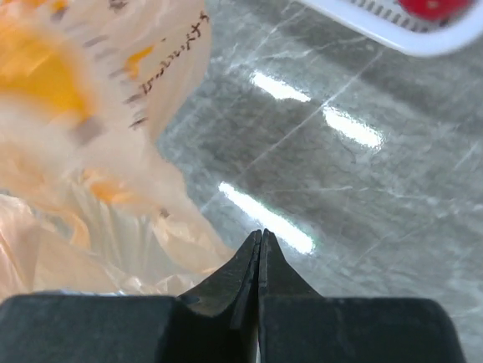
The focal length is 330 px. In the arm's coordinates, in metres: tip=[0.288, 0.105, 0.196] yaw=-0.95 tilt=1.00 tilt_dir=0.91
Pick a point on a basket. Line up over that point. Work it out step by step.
Basket: at (381, 20)
Going straight down, the gripper lands at: (348, 228)
Gap right in the image ≈ 0.046 m
Gap up in the image ≈ 0.135 m
Image right, in the arm's axes = (cos(yaw), sin(yaw)) = (cos(-0.95), sin(-0.95)) = (0.582, -0.813)
Image up, in the arm's axes = (-sin(yaw), cos(yaw)) = (0.813, 0.582)
Move = gap right * image right + gap up * image up = 0.046 * (0.582, -0.813) + 0.135 * (0.813, 0.582) = (0.137, 0.041) m
Goal = tip + move = (0.288, 0.105) + (0.137, 0.041) = (0.425, 0.146) m
Distance to move = sqrt(0.137^2 + 0.041^2) = 0.143 m
Lined up before moving (within 0.02 m)? 0.143 >= 0.02, so no
